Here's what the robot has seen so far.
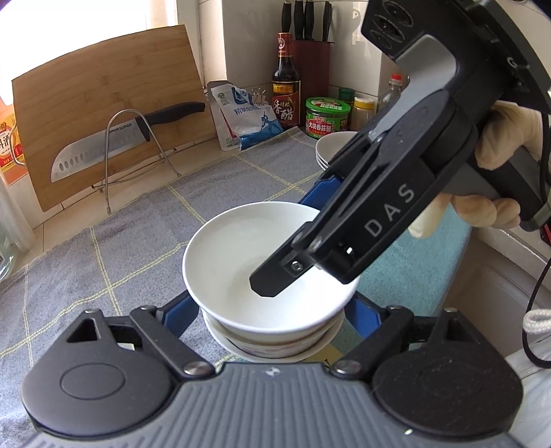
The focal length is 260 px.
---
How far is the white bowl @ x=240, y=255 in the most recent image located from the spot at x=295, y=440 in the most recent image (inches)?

The distance is about 6.1 inches.

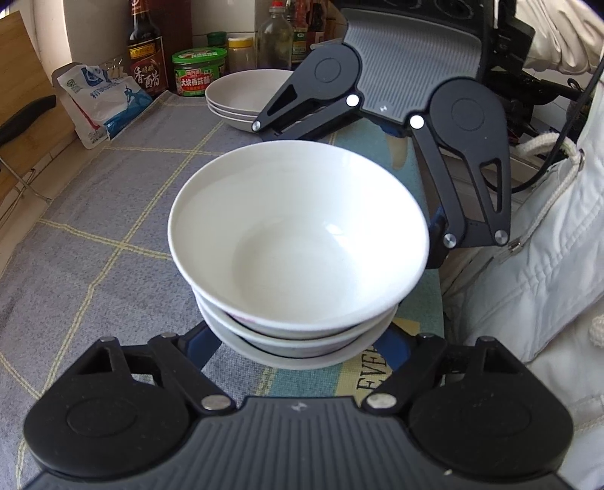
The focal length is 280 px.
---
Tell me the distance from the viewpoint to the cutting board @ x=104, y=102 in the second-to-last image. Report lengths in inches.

Approximately 12.8 inches.

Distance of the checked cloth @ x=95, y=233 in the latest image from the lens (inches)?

Roughly 8.6 inches from the viewpoint.

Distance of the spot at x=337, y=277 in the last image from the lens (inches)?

The camera is 5.8 inches from the spot at x=337, y=277 in the last image.

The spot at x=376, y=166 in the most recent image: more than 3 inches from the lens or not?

Yes

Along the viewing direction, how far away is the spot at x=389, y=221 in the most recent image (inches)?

I'd estimate 5.5 inches.

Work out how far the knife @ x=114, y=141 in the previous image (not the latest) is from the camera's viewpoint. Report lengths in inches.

Approximately 13.7 inches.

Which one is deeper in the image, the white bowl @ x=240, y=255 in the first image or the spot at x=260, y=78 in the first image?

Farther: the spot at x=260, y=78 in the first image

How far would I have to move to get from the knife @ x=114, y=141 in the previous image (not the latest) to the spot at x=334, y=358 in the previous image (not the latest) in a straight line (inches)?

Best guess: 17.2 inches.

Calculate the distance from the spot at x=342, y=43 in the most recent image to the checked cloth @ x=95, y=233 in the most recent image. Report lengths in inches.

10.5 inches or so.

